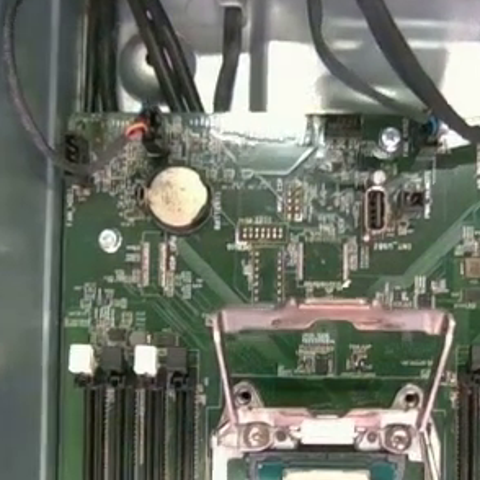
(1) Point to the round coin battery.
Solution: (175, 198)
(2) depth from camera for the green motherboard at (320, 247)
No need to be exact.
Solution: around 22cm
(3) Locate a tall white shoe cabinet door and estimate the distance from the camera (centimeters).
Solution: not in the image
